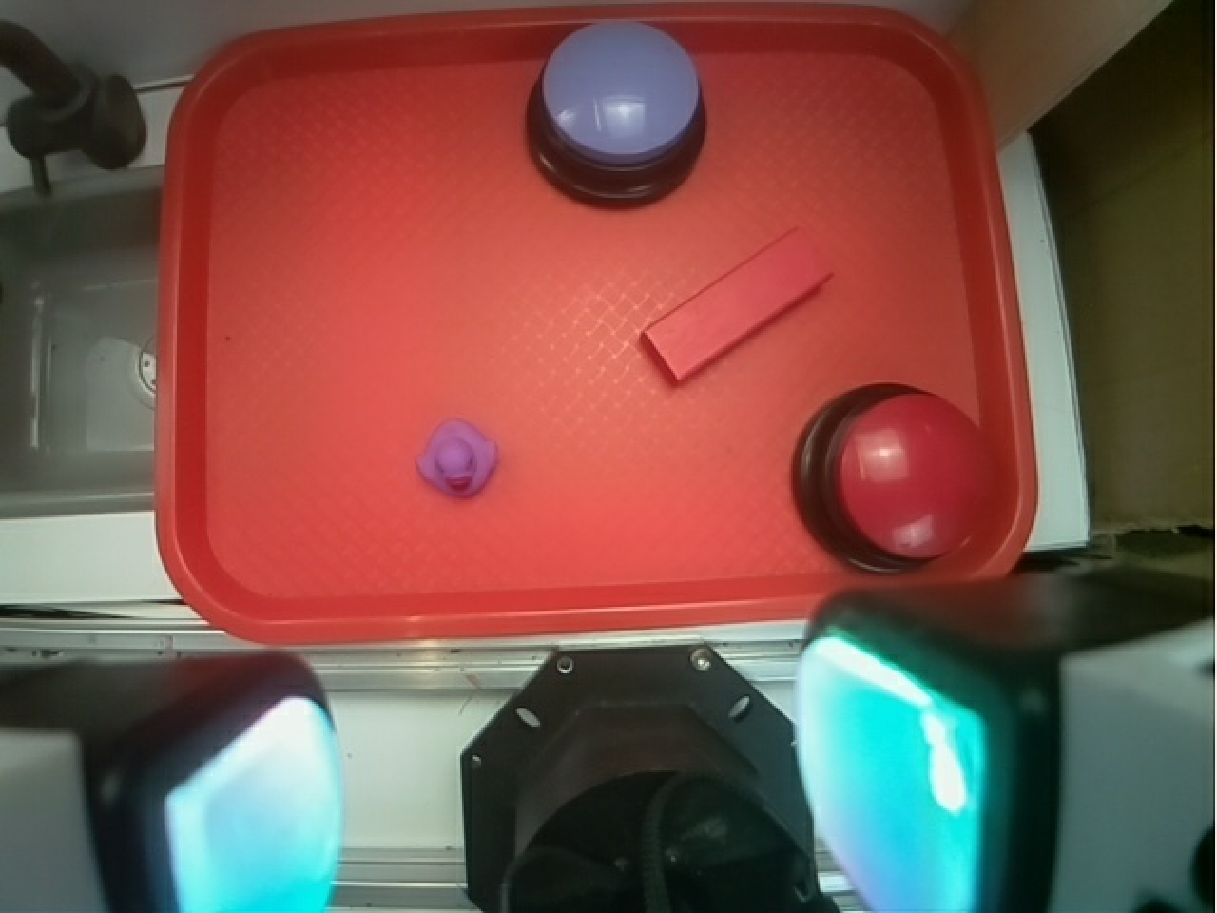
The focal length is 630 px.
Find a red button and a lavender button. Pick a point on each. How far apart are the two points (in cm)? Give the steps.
Red button: at (909, 476), depth ≈ 26.3 cm
Lavender button: at (617, 101), depth ≈ 28.5 cm
Difference across the image ≈ 21.3 cm
Depth difference = 28.5 − 26.3 = 2.2 cm
Distance = √(difference across the image² + depth difference²) = √(21.3² + 2.2²) = 21.4 cm
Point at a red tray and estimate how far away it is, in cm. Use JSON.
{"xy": [379, 571], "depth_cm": 29.4}
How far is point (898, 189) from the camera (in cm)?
31.4
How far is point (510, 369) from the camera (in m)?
0.30
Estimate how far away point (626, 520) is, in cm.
29.7
